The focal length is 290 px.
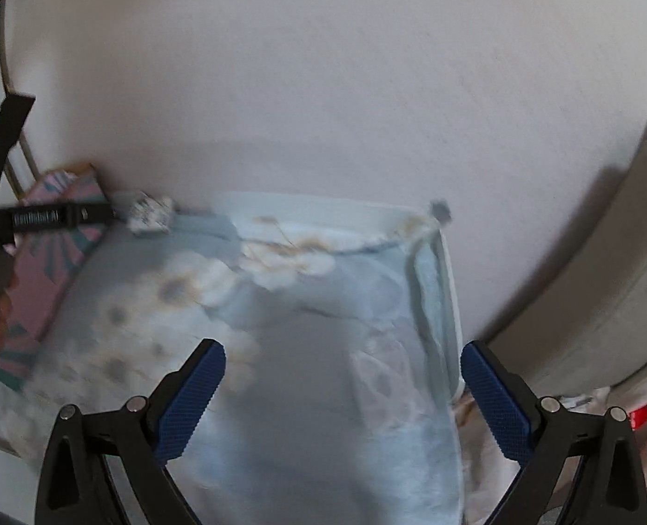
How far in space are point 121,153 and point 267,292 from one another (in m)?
0.274

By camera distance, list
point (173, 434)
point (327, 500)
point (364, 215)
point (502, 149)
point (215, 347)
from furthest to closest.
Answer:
point (364, 215), point (502, 149), point (327, 500), point (215, 347), point (173, 434)

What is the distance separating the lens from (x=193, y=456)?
16.1 cm

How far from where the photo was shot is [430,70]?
18.3cm

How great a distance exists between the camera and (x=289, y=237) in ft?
1.009

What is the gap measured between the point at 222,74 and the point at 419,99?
179 mm

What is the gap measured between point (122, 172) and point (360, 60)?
334 millimetres

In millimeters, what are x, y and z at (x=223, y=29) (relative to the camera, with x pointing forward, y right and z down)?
(175, -91, -201)

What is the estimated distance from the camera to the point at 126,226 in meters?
0.327

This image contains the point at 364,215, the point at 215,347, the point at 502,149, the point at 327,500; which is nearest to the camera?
the point at 215,347

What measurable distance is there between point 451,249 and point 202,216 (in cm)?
31.3

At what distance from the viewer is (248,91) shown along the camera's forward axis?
0.727 ft

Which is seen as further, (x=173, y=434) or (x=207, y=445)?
(x=207, y=445)

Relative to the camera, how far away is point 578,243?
0.270 meters

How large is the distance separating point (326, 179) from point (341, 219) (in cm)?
5.0

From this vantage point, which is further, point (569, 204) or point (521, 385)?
point (569, 204)

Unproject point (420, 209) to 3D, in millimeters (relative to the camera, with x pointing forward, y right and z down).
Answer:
(284, 102, -56)

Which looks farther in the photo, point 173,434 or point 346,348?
point 346,348

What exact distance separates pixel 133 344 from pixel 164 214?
16.7cm

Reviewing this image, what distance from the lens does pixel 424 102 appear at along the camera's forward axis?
20.6 cm

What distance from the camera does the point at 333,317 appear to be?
249 mm

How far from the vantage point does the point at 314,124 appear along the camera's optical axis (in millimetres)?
241

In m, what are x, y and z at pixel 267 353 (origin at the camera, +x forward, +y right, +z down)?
(0.224, -0.047, 0.075)
